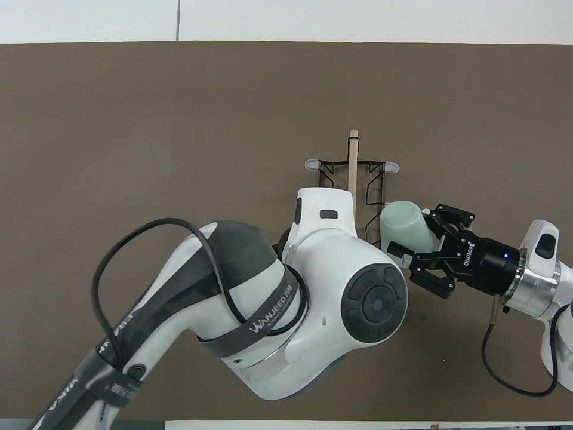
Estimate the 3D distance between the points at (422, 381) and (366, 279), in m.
0.574
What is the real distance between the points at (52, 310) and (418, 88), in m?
0.893
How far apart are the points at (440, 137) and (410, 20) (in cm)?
27.5
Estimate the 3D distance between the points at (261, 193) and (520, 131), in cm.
56.9
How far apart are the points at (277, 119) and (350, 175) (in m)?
0.291
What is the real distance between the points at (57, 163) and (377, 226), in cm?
69.6
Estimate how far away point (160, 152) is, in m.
0.872
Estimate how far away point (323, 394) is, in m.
0.816
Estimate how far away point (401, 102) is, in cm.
88.7
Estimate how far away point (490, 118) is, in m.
0.881
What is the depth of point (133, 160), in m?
0.872
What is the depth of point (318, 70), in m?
0.895
